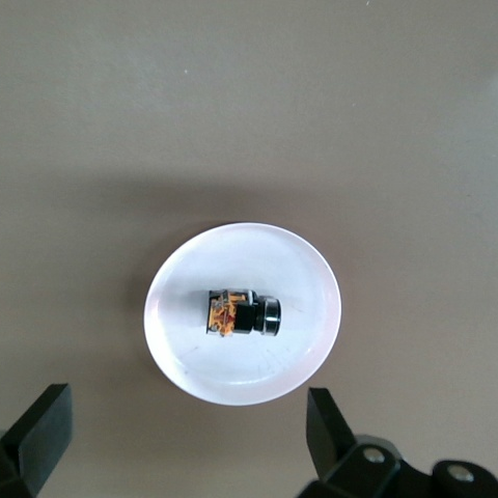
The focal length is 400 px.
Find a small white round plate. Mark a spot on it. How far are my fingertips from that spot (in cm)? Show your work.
Where the fingertips would meet: at (192, 396), depth: about 16.4 cm
Small white round plate: at (239, 368), depth: about 40.7 cm
Ahead = object depth - fingertip depth = 40.7 - 16.4 = 24.3 cm
Right of the fingertips: about 3.1 cm
Down from the fingertips: about 6.0 cm
Total distance = sqrt(ahead^2 + right^2 + down^2) = sqrt(24.3^2 + 3.1^2 + 6.0^2) = 25.2 cm
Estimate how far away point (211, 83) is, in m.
0.332
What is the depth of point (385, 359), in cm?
42.1
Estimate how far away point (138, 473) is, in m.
0.432
